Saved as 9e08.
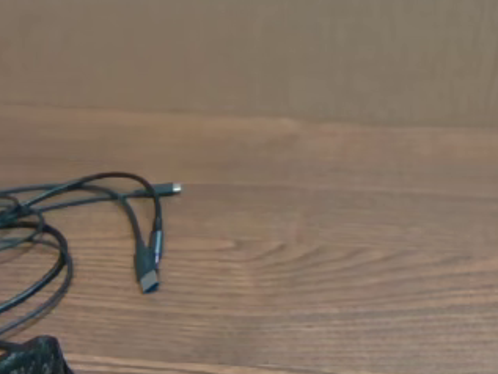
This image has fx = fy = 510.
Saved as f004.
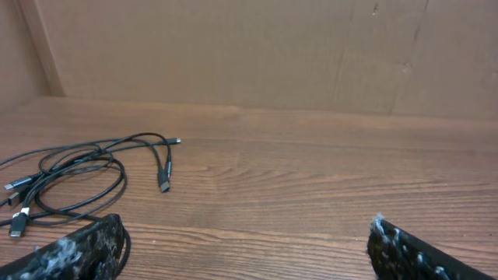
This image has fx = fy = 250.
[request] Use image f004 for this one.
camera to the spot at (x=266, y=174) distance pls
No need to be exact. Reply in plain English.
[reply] The spot at (x=266, y=174) is at a depth of 0.39 m.
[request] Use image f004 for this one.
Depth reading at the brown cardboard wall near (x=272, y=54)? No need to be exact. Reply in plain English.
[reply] The range from the camera to the brown cardboard wall near (x=272, y=54) is 0.56 m.
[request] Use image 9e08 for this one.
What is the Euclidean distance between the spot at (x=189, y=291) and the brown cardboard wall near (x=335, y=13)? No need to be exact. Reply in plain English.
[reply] Between the spot at (x=189, y=291) and the brown cardboard wall near (x=335, y=13), the distance is 0.35 m.
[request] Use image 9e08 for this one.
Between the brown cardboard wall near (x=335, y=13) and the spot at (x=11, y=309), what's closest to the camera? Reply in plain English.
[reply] Of the brown cardboard wall near (x=335, y=13) and the spot at (x=11, y=309), the one in front from the camera's view is the spot at (x=11, y=309).
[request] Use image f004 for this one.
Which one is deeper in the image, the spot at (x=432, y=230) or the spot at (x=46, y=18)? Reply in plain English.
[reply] Of the spot at (x=46, y=18) and the spot at (x=432, y=230), the one farther from the camera is the spot at (x=46, y=18).
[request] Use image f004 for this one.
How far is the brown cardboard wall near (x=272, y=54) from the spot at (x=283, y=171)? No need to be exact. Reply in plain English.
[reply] The brown cardboard wall near (x=272, y=54) and the spot at (x=283, y=171) are 0.29 m apart.
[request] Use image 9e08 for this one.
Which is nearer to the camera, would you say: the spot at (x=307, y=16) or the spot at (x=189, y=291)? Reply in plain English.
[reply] When the spot at (x=307, y=16) and the spot at (x=189, y=291) are compared by distance to the camera, the closer is the spot at (x=189, y=291).
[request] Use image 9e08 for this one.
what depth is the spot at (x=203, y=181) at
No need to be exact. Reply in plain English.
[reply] Seen from the camera, the spot at (x=203, y=181) lies at a depth of 0.50 m.
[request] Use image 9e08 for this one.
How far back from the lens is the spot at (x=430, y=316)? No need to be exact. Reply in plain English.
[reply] The distance from the camera to the spot at (x=430, y=316) is 0.33 m.
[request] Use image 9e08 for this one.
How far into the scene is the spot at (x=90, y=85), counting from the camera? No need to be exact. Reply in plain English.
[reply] Looking through the camera, the spot at (x=90, y=85) is about 0.66 m away.
